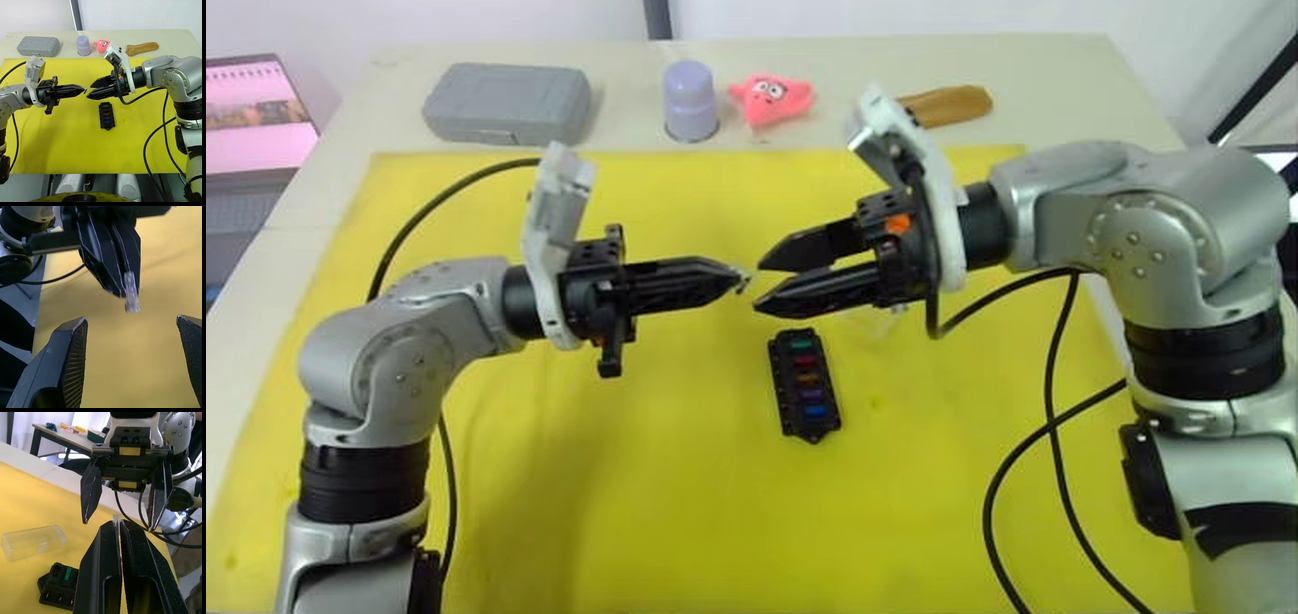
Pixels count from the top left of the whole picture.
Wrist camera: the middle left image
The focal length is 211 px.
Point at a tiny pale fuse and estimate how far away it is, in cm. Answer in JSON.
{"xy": [131, 292], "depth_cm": 10.6}
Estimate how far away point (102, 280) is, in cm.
12.4
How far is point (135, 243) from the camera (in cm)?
13.2
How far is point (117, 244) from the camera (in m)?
0.130
